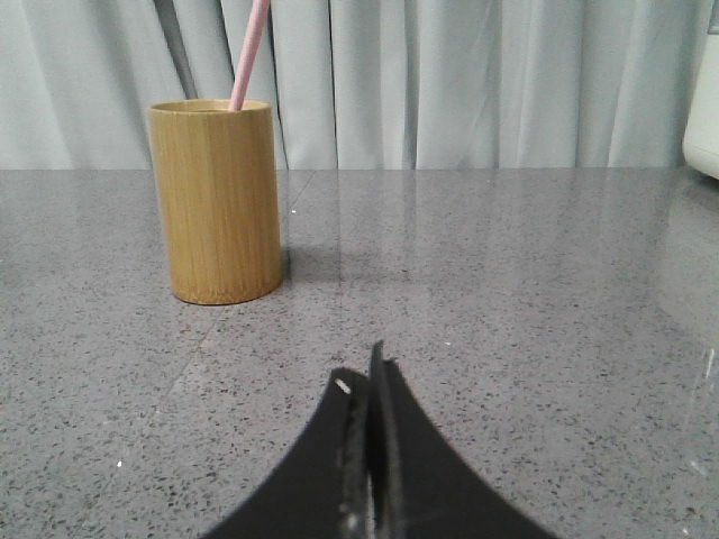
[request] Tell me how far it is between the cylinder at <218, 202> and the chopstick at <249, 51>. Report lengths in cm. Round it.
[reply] ~9 cm
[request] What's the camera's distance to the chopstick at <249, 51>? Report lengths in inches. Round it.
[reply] Approximately 13 in.
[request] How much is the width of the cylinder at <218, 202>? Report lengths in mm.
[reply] 78 mm
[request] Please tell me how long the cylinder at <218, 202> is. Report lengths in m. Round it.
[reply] Around 0.15 m, longest side.
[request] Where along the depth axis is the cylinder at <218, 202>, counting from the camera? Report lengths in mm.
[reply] 355 mm from the camera.
